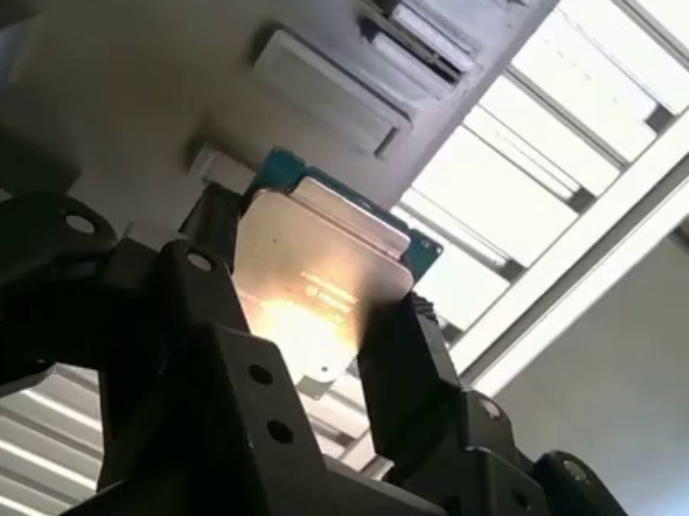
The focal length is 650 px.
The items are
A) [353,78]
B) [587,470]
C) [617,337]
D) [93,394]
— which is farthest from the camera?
[617,337]

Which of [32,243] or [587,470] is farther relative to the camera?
[587,470]

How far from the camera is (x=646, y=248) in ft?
0.932

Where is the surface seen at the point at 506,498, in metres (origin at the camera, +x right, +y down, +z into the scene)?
(0.022, 0.033, 0.089)

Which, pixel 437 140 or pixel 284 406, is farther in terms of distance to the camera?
pixel 437 140

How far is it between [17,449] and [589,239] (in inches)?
11.45

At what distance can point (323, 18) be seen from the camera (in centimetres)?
22.6

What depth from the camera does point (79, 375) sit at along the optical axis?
29.8cm

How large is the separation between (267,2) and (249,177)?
59 millimetres

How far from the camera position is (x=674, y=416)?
1.483m

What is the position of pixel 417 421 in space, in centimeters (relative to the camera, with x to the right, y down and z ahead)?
(1.4, 3.1, 12.5)

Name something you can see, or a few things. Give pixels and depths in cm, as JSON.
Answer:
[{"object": "cpu", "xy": [318, 271], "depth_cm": 13.9}]

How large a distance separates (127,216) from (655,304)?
1.292 metres

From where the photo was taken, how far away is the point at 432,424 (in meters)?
0.121

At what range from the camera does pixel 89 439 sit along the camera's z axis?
315 mm

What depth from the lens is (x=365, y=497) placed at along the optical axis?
8.4 centimetres

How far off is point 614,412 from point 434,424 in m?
1.498

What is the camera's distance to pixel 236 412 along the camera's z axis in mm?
75
